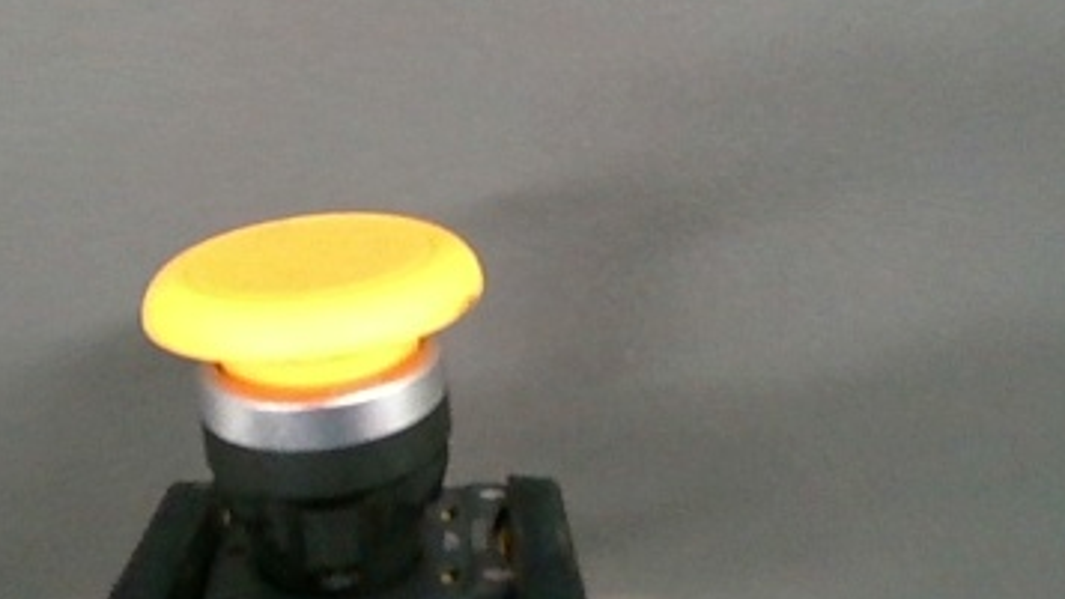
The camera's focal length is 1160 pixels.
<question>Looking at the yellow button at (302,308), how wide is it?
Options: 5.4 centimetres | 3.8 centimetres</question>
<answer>3.8 centimetres</answer>
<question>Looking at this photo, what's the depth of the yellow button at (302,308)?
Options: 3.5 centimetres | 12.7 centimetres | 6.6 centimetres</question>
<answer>12.7 centimetres</answer>
